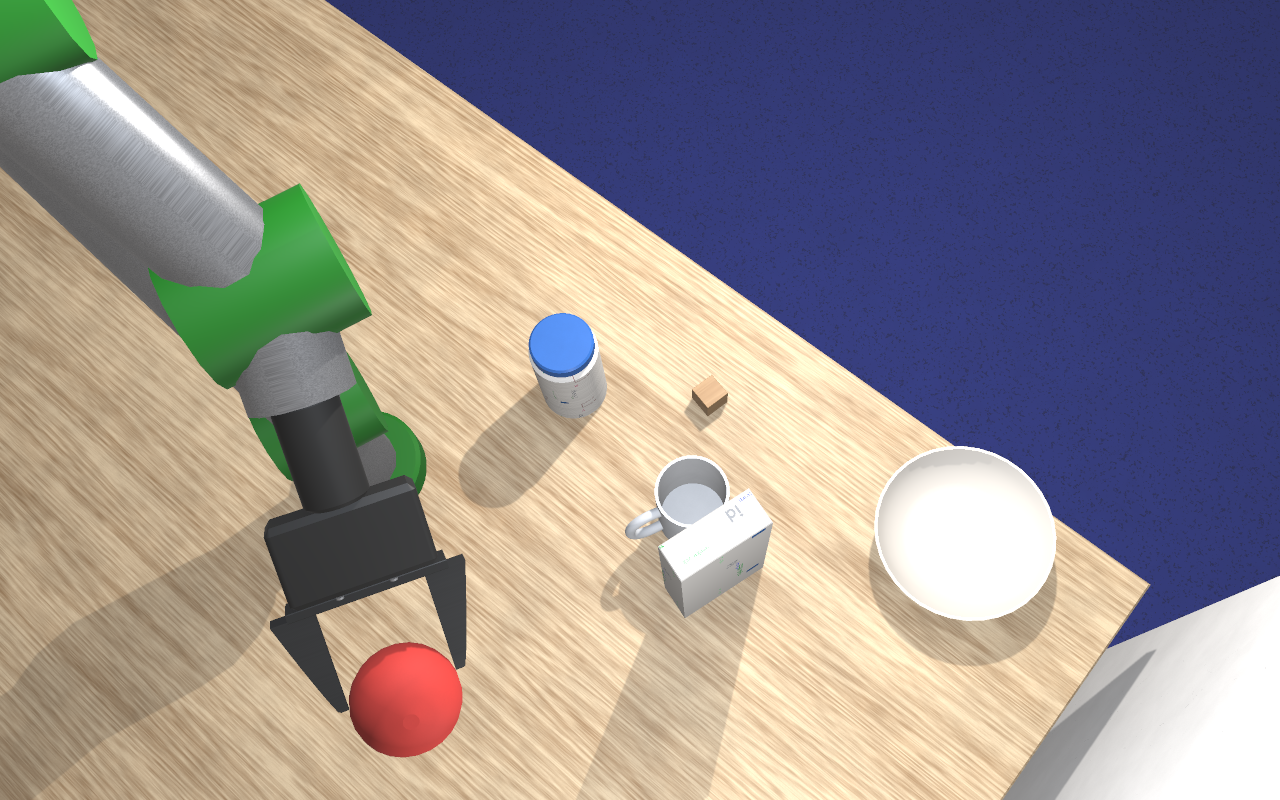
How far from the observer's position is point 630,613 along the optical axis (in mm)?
1107

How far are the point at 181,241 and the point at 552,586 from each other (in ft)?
2.007

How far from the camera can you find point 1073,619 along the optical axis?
108.1cm

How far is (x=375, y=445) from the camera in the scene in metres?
1.067

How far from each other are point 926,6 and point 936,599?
1.587 m

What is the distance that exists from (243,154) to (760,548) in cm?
77.0

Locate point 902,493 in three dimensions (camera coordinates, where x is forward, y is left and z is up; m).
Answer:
(1.115, -0.259, -0.092)

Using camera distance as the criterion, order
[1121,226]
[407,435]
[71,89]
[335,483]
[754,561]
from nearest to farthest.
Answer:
1. [71,89]
2. [335,483]
3. [754,561]
4. [407,435]
5. [1121,226]

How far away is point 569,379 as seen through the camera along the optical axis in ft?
3.534

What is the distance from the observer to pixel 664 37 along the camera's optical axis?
7.521ft

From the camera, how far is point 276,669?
1.106 meters

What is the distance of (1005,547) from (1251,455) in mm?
1072

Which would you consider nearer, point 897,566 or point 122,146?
point 122,146

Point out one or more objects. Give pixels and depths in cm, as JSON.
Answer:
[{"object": "bowl", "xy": [965, 533], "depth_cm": 111.2}, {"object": "mug", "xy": [682, 497], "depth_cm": 114.0}]

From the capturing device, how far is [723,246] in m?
2.120

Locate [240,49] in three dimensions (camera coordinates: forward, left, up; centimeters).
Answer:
(136.9, 48.5, 42.5)

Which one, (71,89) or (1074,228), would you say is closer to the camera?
(71,89)

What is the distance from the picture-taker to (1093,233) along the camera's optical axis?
82.20 inches
